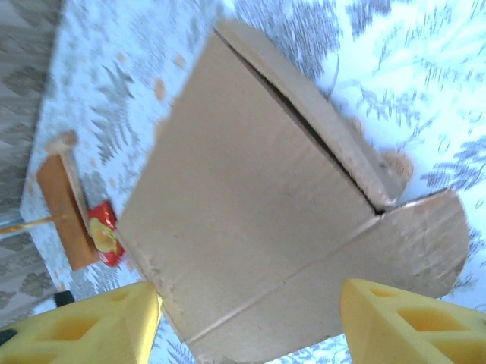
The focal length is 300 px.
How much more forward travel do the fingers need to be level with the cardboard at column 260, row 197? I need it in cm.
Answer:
11.1 cm.
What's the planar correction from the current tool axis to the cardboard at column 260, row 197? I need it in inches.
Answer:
0.4 in right and 1.0 in down.
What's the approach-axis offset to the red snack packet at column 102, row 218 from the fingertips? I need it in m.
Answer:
0.323 m.
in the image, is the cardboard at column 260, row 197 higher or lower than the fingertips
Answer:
Higher.
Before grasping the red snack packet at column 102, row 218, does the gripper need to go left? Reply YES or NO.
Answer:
YES.
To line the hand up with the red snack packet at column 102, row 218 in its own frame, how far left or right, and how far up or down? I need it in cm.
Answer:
22.0 cm left and 17.3 cm down.
